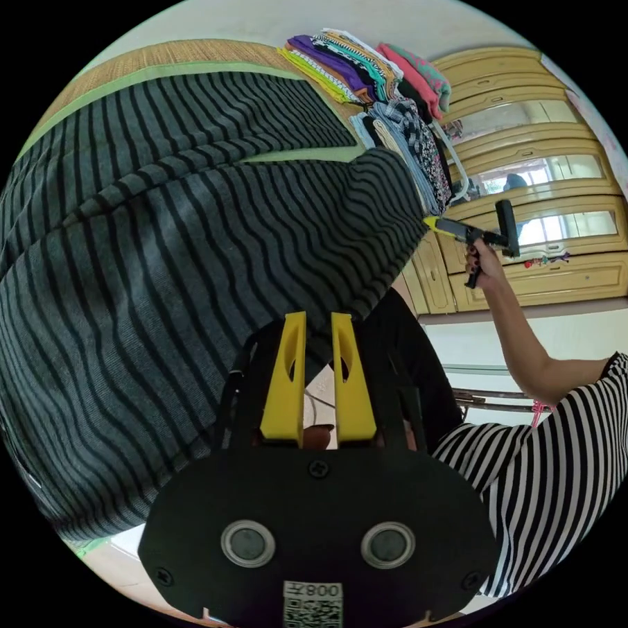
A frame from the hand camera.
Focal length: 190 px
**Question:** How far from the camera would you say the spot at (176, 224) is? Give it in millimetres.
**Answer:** Roughly 153 mm

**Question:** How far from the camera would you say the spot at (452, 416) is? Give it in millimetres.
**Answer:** Roughly 270 mm

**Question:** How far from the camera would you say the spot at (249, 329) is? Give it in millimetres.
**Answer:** Roughly 200 mm

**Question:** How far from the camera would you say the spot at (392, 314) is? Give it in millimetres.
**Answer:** Roughly 347 mm

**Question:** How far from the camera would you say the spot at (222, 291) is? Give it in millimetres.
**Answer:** Roughly 185 mm

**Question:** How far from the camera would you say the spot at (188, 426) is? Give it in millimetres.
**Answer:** Roughly 148 mm

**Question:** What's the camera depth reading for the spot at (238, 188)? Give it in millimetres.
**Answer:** Roughly 194 mm

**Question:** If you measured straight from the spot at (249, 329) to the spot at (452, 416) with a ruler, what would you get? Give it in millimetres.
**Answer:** Roughly 369 mm

